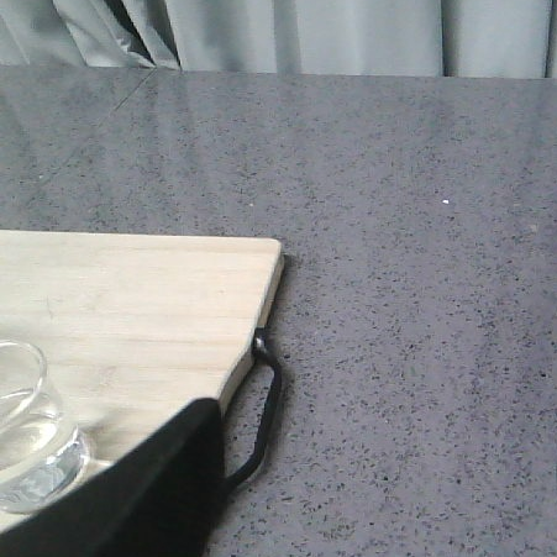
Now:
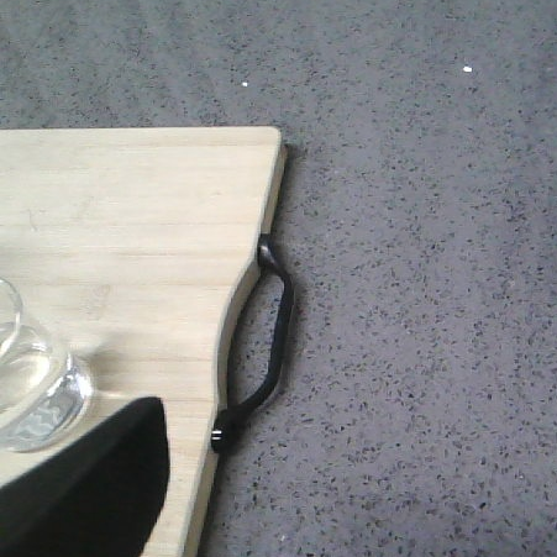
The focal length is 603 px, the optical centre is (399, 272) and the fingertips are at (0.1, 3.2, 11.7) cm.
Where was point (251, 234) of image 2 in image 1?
[248, 326]
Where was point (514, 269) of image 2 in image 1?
[483, 369]
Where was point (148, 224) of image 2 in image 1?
[155, 315]
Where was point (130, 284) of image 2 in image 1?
[133, 366]
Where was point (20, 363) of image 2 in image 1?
[28, 428]
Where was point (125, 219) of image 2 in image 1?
[134, 310]
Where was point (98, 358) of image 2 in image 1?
[97, 431]
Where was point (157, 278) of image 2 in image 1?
[159, 362]
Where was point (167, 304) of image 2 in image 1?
[166, 385]
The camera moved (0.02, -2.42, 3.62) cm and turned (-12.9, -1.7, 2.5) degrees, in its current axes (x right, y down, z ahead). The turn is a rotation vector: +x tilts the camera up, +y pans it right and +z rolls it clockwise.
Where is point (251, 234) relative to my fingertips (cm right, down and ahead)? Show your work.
Same point in image 1: (248, 326)
Lens distortion: small
With the camera's turn undone = (248, 326) rotated by (12.9, 1.7, -2.5) degrees = (266, 196)
Shift in y = 196 - 234 = -38 px
Pixels from centre = 196 - 272 = -76 px
Depth = (focal length * move down - pixels from centre * move ahead) / shift = (603 * (-2.42) - (-76) * 3.62) / (-38) = (-1459.26 - (-275.12)) / (-38) = -1184.14 / (-38) = 31.2 cm
Right of the camera = (x - centre x) * depth / focal length = (251 - 399) * 31.2 / 603 = -7.7 cm
Down from the camera = (y - centre y) * depth / focal length = (234 - 272) * 31.2 / 603 = -2.0 cm
From the fingertips = (right, down, depth) - fingertips = (-7.7, -2.0, 31.2) - (0.1, 3.2, 11.7) = (-7.8, -5.2, 19.5) cm
Between the fingers? no
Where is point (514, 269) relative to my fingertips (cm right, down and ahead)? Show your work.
Same point in image 1: (483, 369)
Lens distortion: small
With the camera's turn undone = (483, 369) rotated by (12.9, 1.7, -2.5) degrees = (502, 228)
Shift in y = 228 - 269 = -41 px
Pixels from centre = 228 - 272 = -44 px
Depth = (focal length * move down - pixels from centre * move ahead) / shift = (603 * (-2.42) - (-44) * 3.62) / (-41) = (-1459.26 - (-159.28)) / (-41) = -1299.98 / (-41) = 31.7 cm
Right of the camera = (x - centre x) * depth / focal length = (514 - 399) * 31.7 / 603 = 6.0 cm
Down from the camera = (y - centre y) * depth / focal length = (269 - 272) * 31.7 / 603 = -0.2 cm
From the fingertips = (right, down, depth) - fingertips = (6.0, -0.2, 31.7) - (0.1, 3.2, 11.7) = (5.9, -3.4, 20.0) cm
Between the fingers? no
